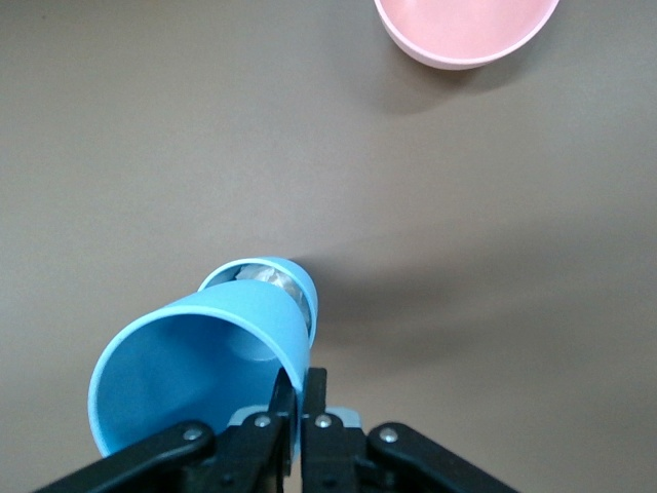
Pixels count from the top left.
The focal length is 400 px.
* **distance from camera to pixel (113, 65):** 35.1 centimetres
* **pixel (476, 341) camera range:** 34.7 centimetres
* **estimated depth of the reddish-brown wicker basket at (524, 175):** not in the image
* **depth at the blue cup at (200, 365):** 21.5 centimetres
